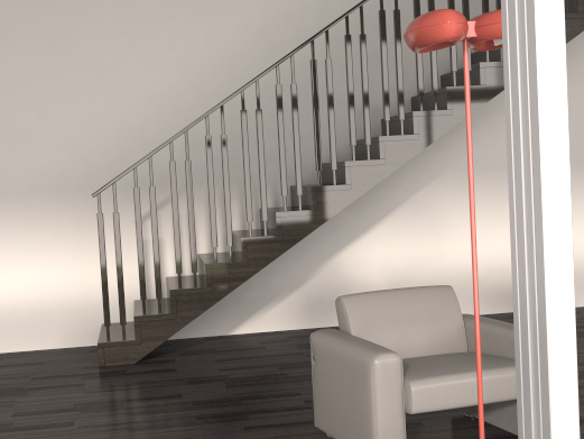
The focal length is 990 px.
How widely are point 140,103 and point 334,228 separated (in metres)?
1.95

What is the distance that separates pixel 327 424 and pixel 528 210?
129 inches

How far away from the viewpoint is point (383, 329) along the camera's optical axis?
502 cm

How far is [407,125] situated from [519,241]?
19.7 ft

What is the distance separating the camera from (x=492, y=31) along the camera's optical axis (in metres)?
2.85

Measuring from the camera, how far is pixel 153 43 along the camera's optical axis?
27.1 ft

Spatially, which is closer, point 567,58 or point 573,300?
point 573,300

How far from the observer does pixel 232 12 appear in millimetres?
8364

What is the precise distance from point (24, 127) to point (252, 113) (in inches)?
74.0

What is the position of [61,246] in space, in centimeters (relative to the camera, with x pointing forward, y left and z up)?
(822, 191, -22)

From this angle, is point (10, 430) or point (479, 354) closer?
point (479, 354)

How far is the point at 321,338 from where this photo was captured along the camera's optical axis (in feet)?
16.3

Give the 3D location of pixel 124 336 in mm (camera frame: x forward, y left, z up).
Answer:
(7359, 1237, -864)

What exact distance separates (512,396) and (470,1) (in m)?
5.01

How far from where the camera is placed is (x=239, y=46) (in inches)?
330

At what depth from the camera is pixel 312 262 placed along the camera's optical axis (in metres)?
8.55

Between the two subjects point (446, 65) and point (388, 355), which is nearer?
point (388, 355)

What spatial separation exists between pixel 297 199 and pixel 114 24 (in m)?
2.08

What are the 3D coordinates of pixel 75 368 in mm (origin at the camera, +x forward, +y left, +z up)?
(7300, 1589, -1096)

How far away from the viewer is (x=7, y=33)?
809 cm

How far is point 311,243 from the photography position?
8543 millimetres

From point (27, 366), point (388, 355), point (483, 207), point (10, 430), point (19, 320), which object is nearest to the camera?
point (388, 355)

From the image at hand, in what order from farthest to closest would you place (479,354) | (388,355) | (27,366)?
1. (27,366)
2. (388,355)
3. (479,354)
